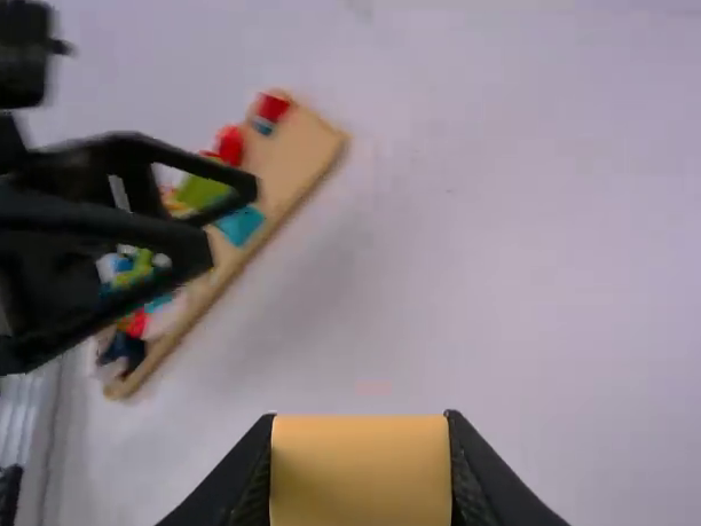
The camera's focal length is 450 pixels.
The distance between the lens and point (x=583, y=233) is 237mm.
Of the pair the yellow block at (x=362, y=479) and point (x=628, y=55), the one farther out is point (x=628, y=55).
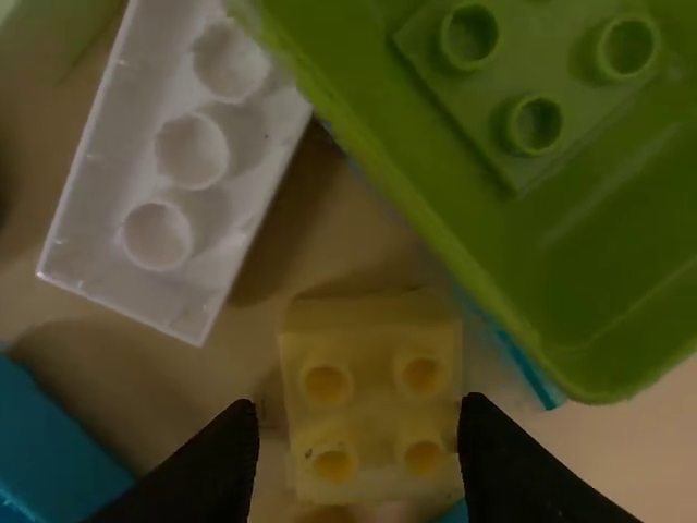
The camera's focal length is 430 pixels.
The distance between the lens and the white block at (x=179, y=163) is 74mm.
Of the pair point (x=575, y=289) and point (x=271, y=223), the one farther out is point (x=271, y=223).
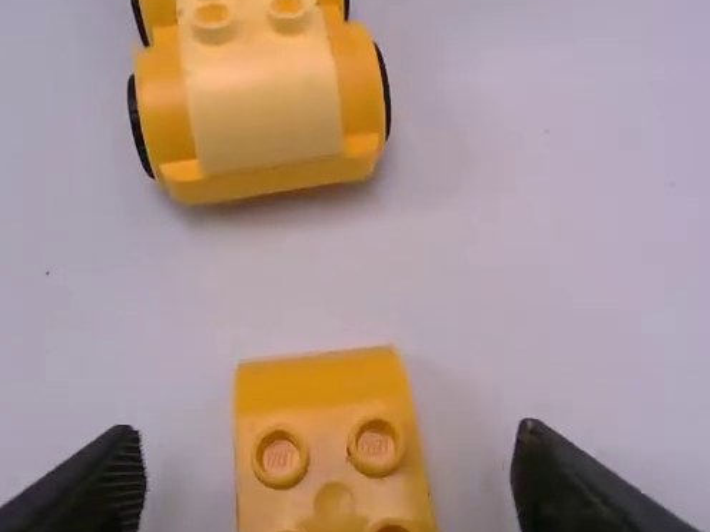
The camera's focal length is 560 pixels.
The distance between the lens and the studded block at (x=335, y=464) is 91mm.
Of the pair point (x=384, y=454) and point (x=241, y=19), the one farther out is point (x=241, y=19).
